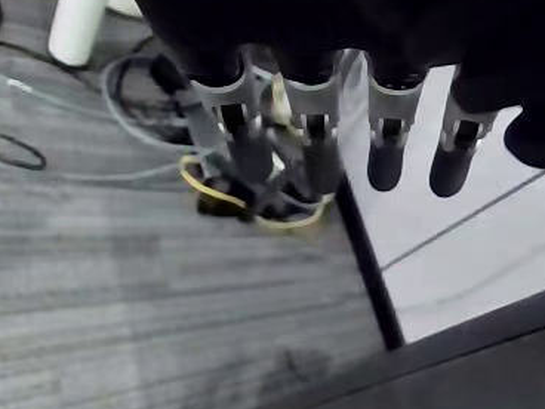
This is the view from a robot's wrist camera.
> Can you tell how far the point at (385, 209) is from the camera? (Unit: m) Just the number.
0.856
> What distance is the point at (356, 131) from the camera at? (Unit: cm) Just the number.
92.2
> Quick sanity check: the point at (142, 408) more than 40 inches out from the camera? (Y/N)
N
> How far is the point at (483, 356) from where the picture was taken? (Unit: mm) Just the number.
194
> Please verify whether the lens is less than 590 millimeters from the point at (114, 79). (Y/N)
N
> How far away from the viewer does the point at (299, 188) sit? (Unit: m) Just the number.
0.877
